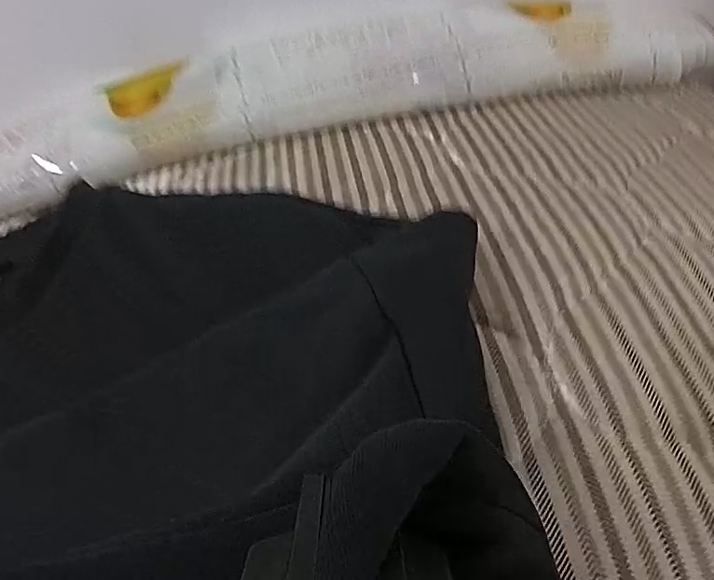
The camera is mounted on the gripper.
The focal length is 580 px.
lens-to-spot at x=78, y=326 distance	0.23 m
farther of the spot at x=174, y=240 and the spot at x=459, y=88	the spot at x=459, y=88
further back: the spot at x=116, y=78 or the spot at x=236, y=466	the spot at x=116, y=78
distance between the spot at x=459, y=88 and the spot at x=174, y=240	0.17 m
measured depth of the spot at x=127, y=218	0.27 m
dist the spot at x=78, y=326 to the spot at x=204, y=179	0.11 m
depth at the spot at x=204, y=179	0.30 m
